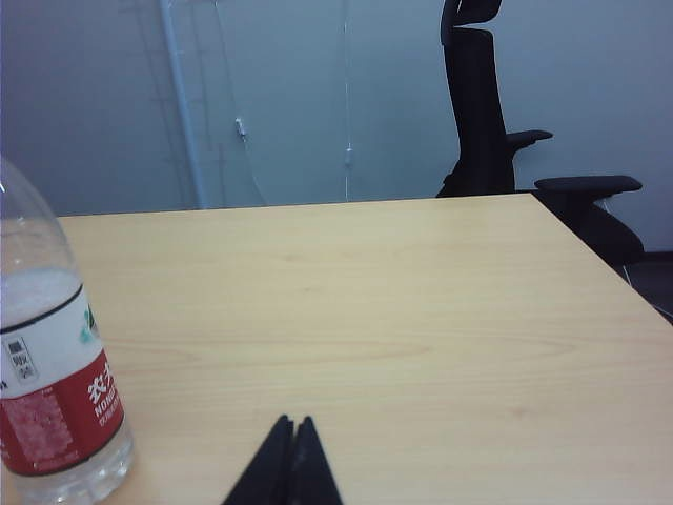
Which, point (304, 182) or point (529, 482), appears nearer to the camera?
point (529, 482)

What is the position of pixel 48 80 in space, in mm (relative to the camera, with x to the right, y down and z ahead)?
(-1085, -630, 1772)

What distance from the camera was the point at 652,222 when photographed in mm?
1842

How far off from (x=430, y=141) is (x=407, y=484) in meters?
1.651

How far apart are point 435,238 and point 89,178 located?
1.769 meters

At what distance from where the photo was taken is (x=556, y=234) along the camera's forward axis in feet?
1.905

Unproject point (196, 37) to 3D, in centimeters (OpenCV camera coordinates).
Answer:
(-52.0, -75.8, 170.6)

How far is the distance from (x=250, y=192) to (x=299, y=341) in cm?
158.7

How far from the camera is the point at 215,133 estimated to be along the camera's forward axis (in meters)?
1.839

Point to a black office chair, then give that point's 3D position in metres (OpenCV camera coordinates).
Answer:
(494, 117), at (0.371, -0.326, 1.170)

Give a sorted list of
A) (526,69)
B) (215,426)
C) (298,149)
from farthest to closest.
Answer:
(298,149)
(526,69)
(215,426)

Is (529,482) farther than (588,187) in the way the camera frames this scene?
No

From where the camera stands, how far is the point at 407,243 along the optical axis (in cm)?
58.5

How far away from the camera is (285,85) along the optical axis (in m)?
1.757

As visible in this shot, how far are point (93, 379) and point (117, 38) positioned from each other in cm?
180.4

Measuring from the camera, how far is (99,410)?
10.35 inches

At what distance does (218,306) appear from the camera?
0.474m

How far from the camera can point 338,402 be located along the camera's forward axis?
342mm
